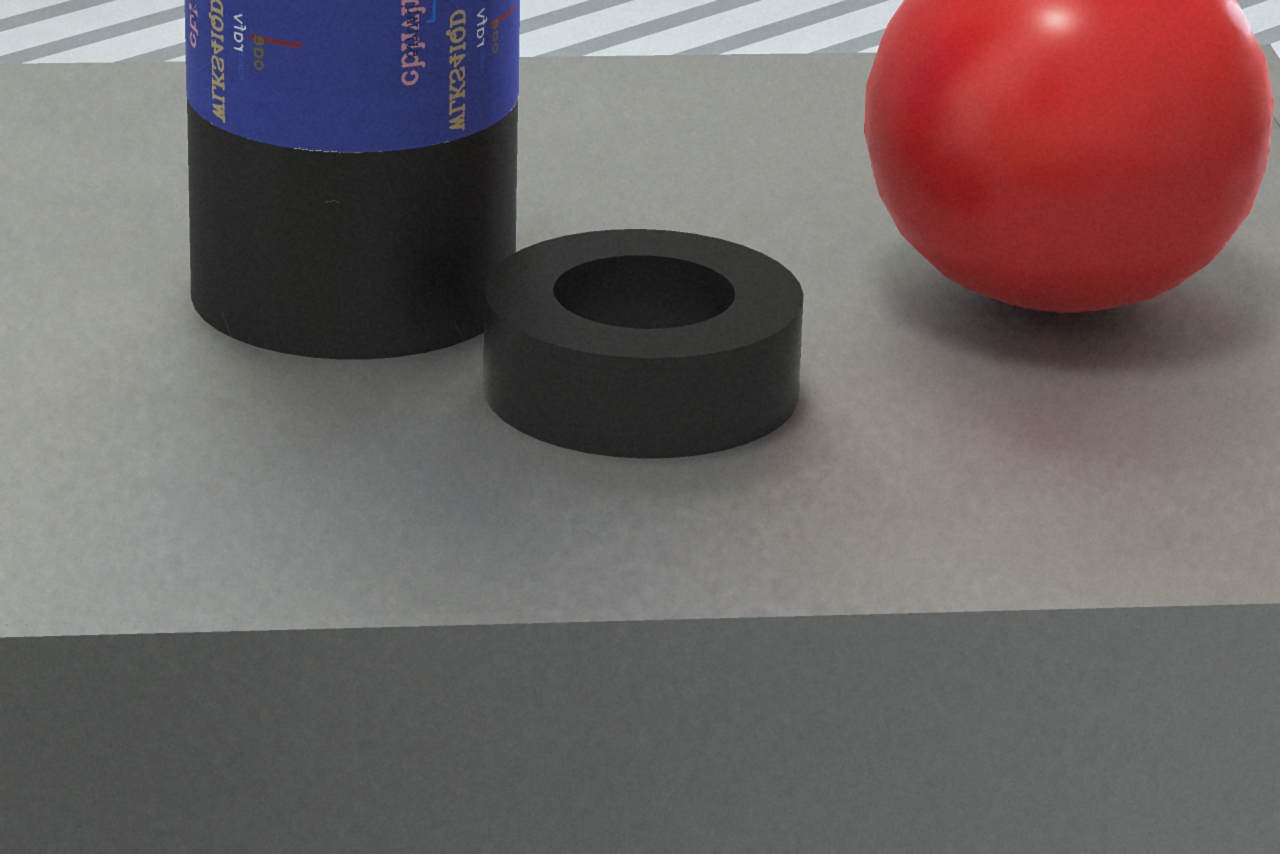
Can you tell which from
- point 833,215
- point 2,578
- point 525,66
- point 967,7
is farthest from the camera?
point 525,66

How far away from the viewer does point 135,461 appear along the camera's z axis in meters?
0.753

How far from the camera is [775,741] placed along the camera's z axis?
718 millimetres

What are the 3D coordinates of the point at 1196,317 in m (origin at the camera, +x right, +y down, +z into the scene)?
(0.103, -0.020, 0.819)

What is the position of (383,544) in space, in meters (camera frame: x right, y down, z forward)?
(-0.042, 0.019, 0.727)

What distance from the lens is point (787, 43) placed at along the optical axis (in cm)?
246.1

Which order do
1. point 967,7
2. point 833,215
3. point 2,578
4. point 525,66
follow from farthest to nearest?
point 525,66 → point 833,215 → point 967,7 → point 2,578

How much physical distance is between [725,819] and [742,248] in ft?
0.393

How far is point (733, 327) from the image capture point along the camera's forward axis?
763mm

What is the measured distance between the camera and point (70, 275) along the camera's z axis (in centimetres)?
82.3

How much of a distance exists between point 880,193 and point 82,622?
188 millimetres

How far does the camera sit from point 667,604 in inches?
27.97

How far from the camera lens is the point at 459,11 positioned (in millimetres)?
772

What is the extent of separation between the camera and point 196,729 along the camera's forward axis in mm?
705

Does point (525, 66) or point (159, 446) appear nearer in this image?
point (159, 446)

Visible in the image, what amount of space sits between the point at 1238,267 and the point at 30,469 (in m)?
0.239

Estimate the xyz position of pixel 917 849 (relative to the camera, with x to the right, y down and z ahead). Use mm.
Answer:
(46, 70, 729)

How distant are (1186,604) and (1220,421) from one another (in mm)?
71

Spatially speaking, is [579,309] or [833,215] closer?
[579,309]

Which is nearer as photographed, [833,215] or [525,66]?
[833,215]

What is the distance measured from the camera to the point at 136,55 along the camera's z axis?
2418mm

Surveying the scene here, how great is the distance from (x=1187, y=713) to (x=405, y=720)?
12.8 cm

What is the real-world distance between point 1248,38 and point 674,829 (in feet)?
0.615
